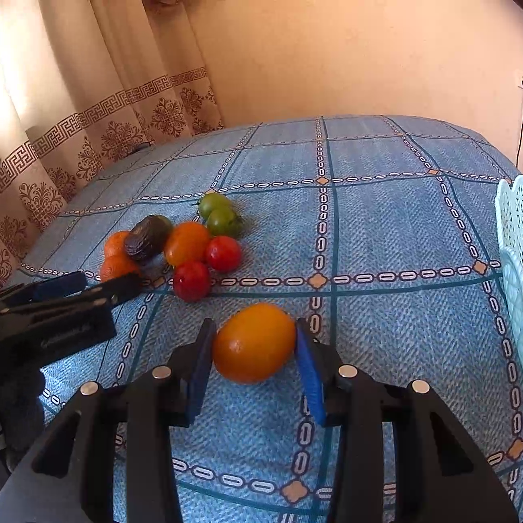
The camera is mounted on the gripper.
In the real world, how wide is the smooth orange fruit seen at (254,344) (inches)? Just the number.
1.7
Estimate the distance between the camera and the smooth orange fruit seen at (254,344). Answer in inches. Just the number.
4.1
